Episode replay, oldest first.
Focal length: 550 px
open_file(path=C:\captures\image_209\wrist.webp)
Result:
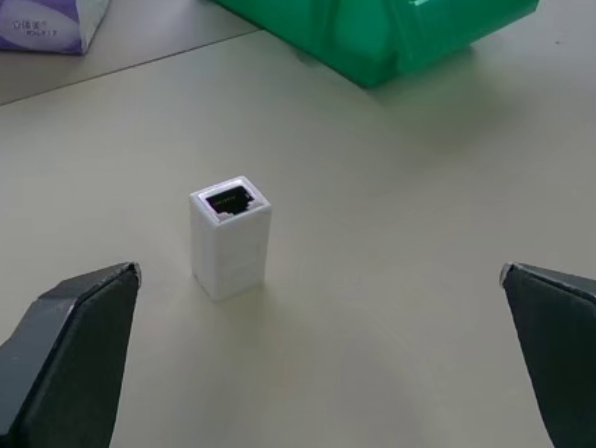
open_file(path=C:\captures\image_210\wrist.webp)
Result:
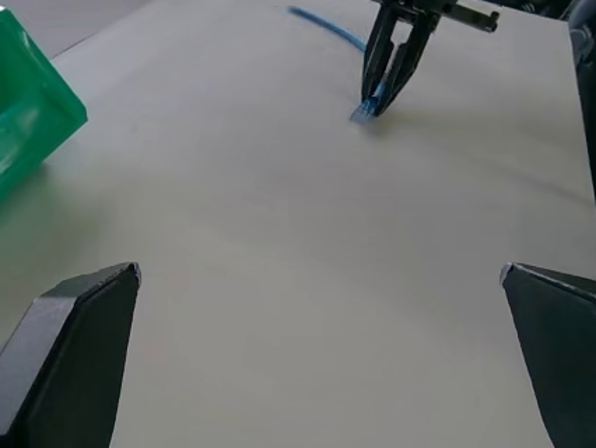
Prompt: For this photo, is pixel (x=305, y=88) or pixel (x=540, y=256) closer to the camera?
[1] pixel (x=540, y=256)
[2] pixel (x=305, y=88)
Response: 1

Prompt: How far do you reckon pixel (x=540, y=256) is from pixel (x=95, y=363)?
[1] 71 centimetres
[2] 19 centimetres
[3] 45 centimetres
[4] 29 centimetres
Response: 4

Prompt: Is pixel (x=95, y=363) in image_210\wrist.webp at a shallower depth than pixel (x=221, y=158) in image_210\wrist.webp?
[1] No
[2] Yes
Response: 2

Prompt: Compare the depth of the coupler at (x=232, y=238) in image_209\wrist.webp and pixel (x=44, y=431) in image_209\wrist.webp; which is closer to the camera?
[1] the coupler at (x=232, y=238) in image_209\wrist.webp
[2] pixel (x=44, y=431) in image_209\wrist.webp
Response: 2

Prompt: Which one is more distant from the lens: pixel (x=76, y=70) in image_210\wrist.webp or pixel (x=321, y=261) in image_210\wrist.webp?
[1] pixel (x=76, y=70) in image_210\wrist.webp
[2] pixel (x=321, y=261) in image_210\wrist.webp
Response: 1

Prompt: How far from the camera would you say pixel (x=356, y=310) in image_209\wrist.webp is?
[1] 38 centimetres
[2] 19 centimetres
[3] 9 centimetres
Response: 2

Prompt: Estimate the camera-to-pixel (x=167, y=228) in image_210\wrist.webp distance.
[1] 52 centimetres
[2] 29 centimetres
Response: 2

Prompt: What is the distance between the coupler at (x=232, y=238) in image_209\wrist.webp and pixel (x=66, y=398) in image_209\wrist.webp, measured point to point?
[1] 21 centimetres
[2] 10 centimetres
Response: 2

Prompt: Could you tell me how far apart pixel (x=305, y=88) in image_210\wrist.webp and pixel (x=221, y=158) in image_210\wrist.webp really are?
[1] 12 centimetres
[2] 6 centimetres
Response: 1

